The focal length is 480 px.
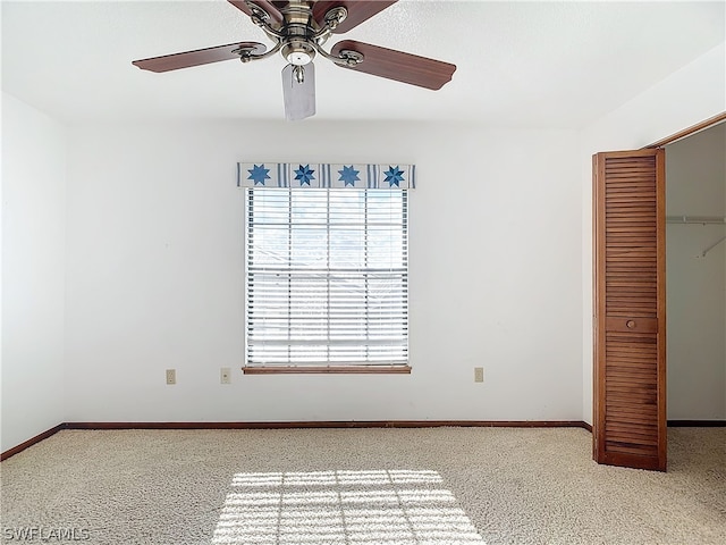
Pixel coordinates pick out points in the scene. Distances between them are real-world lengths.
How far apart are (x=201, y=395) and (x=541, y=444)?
2.41m

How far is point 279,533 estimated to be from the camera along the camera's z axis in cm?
210

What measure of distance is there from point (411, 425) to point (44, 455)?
240cm

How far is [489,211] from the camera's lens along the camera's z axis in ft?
11.7

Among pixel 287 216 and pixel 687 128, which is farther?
pixel 287 216

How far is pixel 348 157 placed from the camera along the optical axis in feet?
11.6

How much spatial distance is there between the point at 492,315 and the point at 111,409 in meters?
2.90

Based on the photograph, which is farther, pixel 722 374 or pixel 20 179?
pixel 722 374

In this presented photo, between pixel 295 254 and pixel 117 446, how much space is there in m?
1.73

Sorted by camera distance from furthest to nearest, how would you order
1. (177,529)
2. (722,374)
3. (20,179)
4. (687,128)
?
1. (722,374)
2. (20,179)
3. (687,128)
4. (177,529)

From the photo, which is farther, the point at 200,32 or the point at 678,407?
the point at 678,407

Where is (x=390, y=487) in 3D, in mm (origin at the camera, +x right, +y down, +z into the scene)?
(147, 1138, 2518)

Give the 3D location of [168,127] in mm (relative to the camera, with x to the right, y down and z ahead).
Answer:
(-1438, -1069, 3514)

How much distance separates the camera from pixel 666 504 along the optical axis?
2344 millimetres

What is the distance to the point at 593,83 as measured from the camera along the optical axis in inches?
108

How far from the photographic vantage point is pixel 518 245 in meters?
3.57

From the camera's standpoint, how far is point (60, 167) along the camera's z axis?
345 centimetres

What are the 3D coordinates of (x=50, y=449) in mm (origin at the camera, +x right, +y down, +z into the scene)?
(-2015, 1137, 3064)

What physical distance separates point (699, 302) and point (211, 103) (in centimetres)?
386

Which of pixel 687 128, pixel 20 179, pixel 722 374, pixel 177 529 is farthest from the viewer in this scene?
pixel 722 374

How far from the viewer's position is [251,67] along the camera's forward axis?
259 centimetres

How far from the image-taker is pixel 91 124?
350 cm

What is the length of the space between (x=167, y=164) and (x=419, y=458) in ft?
8.88
